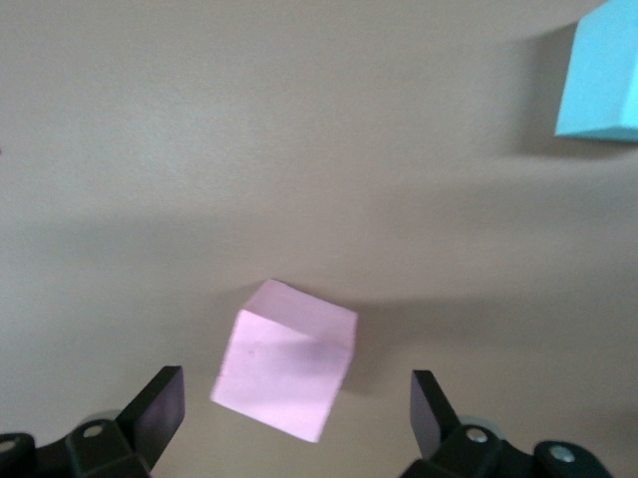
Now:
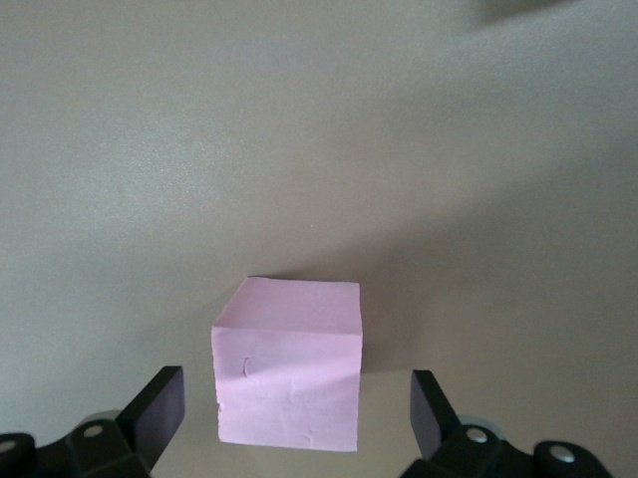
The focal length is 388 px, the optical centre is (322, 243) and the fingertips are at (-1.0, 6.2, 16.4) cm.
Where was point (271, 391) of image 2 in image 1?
[267, 374]
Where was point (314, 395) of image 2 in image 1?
[298, 388]
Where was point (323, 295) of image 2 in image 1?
[328, 313]
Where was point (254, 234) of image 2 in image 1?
[288, 247]
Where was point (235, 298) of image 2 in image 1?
[260, 292]
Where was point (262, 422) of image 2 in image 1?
[250, 396]
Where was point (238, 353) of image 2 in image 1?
[253, 335]
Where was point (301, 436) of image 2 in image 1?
[276, 417]
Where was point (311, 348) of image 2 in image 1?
[309, 350]
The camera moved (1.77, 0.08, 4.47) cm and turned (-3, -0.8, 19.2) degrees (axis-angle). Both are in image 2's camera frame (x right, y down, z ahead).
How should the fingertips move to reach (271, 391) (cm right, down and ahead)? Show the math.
In image 1: (267, 374)
Lens distortion: small
Corrected for the turn = (267, 374) rotated by (3, 0.8, -19.2) degrees = (315, 362)
Shift in x = 315 − 271 = 44 px
Pixels from centre = 315 − 322 = -7 px
Depth = (focal length × move right − pixels from centre × move ahead) / shift = (388 × 1.77 − (-7) × 4.47) / 44 = (686.76 − (-31.29)) / 44 = 718.05 / 44 = 16.3 cm
Right of the camera = (x − centre x) × depth / focal length = (271 − 322) × 16.3 / 388 = -2.1 cm
Down from the camera = (y − centre y) × depth / focal length = (391 − 243) × 16.3 / 388 = 6.2 cm
From the fingertips = (right, down, depth) − fingertips = (-2.1, 6.2, 16.3) − (-1.0, 6.2, 16.4) = (-1.1, 0.0, -0.1) cm
Between the fingers? yes
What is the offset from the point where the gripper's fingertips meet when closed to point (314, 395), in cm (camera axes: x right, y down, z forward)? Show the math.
In image 1: (298, 388)
Lens distortion: small
Corrected for the turn = (298, 388) rotated by (3, 0.8, -19.2) degrees = (349, 365)
Shift in x = 349 − 314 = 35 px
Pixels from centre = 349 − 322 = 27 px
Depth = (focal length × move right − pixels from centre × move ahead) / shift = (388 × 1.77 − 27 × 4.47) / 35 = (686.76 − 120.69) / 35 = 566.07 / 35 = 16.2 cm
Right of the camera = (x − centre x) × depth / focal length = (314 − 322) × 16.2 / 388 = -0.3 cm
Down from the camera = (y − centre y) × depth / focal length = (395 − 243) × 16.2 / 388 = 6.3 cm
From the fingertips = (right, down, depth) − fingertips = (-0.3, 6.3, 16.2) − (-1.0, 6.2, 16.4) = (0.7, 0.1, -0.2) cm
Between the fingers? yes
